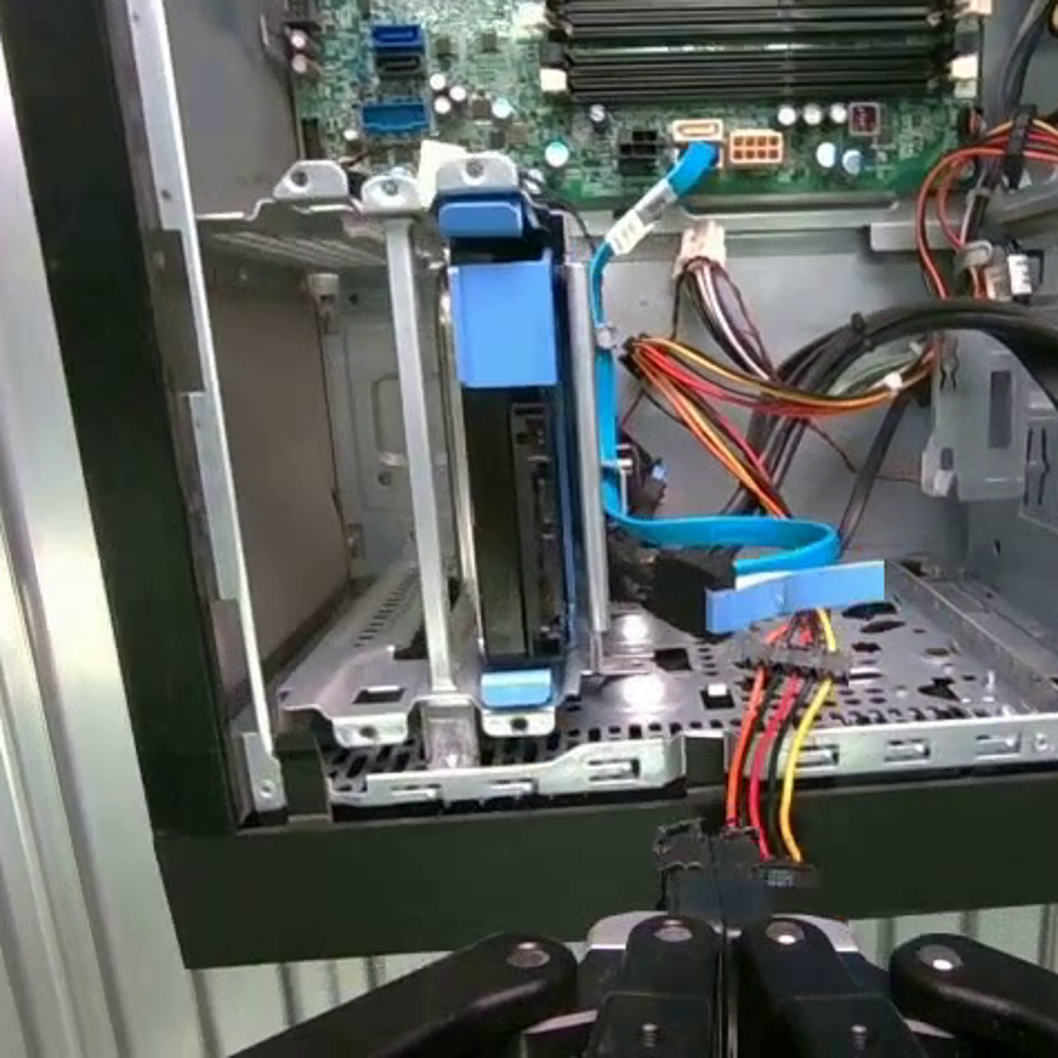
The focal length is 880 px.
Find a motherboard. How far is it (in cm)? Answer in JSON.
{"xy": [818, 90], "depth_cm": 31.1}
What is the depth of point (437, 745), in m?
0.212
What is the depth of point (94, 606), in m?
0.362
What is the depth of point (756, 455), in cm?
29.7
